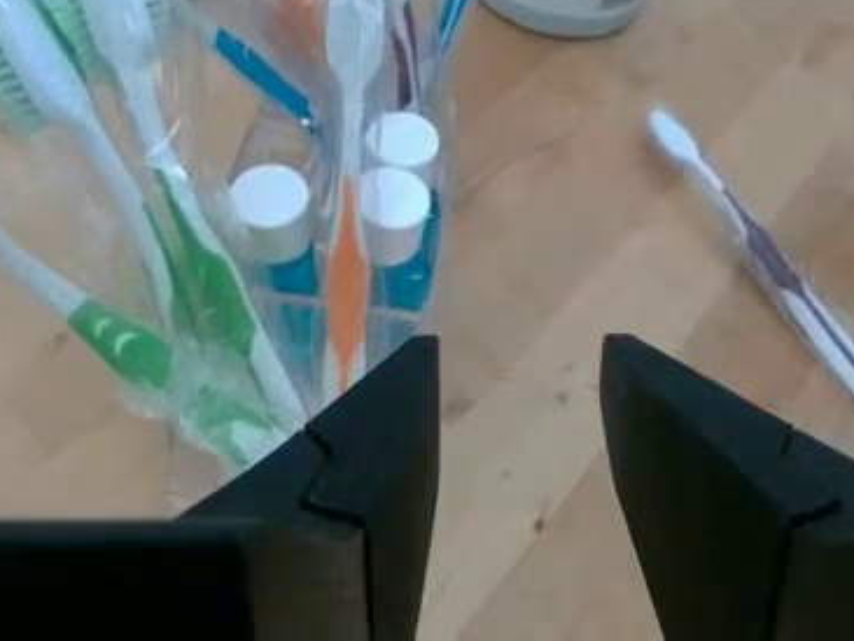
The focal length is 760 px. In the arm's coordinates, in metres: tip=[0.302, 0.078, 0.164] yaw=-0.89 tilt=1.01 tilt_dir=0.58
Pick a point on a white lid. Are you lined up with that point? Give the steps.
White lid: pixel (267, 194)
Going straight down, the gripper lands at: (393, 604)
Error right in the picture ~ -0.050 m
Error up in the picture ~ 0.084 m
Picture right, in the arm's axes = (cos(yaw), sin(yaw)) = (cos(-0.89), sin(-0.89)) = (0.629, -0.777)
Picture up, in the arm's axes = (-sin(yaw), cos(yaw)) = (0.777, 0.629)
Move = error right * picture right + error up * picture up = -0.050 * (0.629, -0.777) + 0.084 * (0.777, 0.629) = (0.034, 0.092) m
New position = tip + move = (0.302, 0.078) + (0.034, 0.092) = (0.336, 0.170) m
Distance to move = sqrt(0.034**2 + 0.092**2) = 0.098 m
Lined up (within 0.02 m)? 0.098 >= 0.02, so no
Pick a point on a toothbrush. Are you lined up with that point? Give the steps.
Toothbrush: pixel (831, 341)
Going straight down, the gripper lands at: (393, 604)
Error right in the picture ~ 0.176 m
Error up in the picture ~ 0.102 m
Picture right, in the arm's axes = (cos(yaw), sin(yaw)) = (cos(-0.89), sin(-0.89)) = (0.629, -0.777)
Picture up, in the arm's axes = (-sin(yaw), cos(yaw)) = (0.777, 0.629)
Move = error right * picture right + error up * picture up = 0.176 * (0.629, -0.777) + 0.102 * (0.777, 0.629) = (0.190, -0.073) m
New position = tip + move = (0.302, 0.078) + (0.190, -0.073) = (0.492, 0.005) m
Distance to move = sqrt(0.190**2 + (-0.073)**2) = 0.204 m
Lined up (within 0.02 m)? 0.204 >= 0.02, so no
